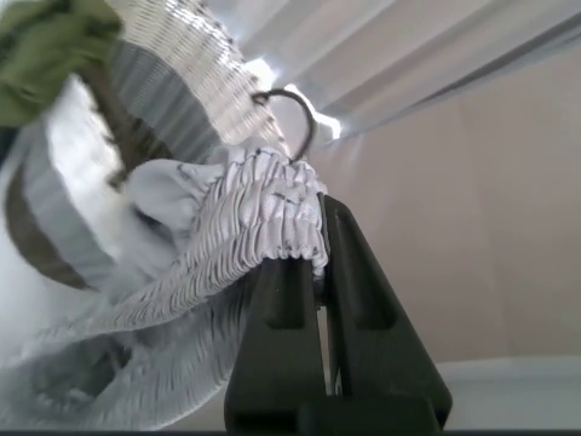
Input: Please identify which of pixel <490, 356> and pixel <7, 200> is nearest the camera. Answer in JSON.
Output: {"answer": "pixel <7, 200>"}
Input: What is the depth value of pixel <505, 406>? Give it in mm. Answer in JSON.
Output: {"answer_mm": 838}
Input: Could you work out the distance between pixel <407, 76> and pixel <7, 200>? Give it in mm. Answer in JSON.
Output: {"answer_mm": 1242}
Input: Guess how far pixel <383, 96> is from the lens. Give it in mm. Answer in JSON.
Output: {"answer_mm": 1468}
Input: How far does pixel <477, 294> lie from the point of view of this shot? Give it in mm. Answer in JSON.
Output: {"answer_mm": 947}
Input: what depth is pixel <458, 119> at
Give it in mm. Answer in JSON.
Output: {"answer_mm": 1169}
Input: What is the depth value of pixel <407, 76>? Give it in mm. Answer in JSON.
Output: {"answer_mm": 1377}
